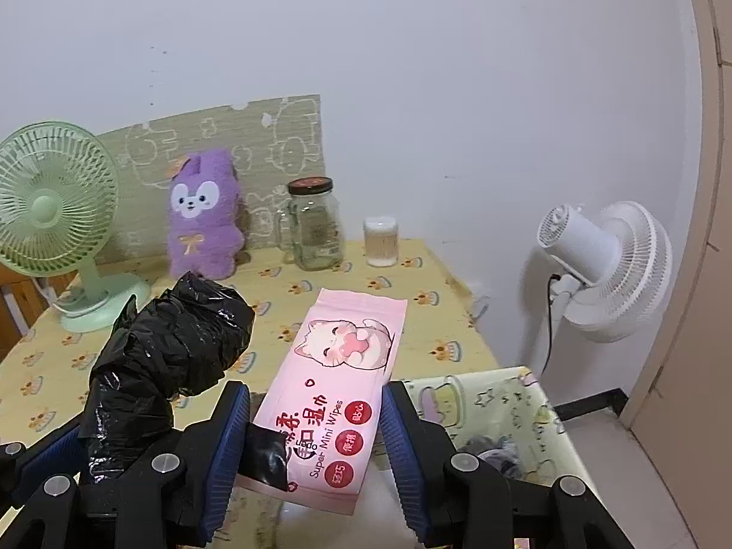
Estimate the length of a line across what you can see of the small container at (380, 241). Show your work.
Actual size ~ 8.3 cm
Edge pixels: (380, 216), (383, 266)
Apparent size = sqrt((383 - 380)**2 + (266 - 216)**2) = 50 px
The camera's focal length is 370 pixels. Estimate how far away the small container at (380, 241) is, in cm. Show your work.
Distance = focal length * actual size / apparent size = 370 * 8.3 / 50 = 61.4 cm
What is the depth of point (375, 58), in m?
0.552
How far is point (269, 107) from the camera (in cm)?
59.5
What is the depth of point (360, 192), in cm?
67.8
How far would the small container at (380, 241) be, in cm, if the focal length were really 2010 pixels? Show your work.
Distance = focal length * actual size / apparent size = 2010 * 8.3 / 50 = 333.7 cm
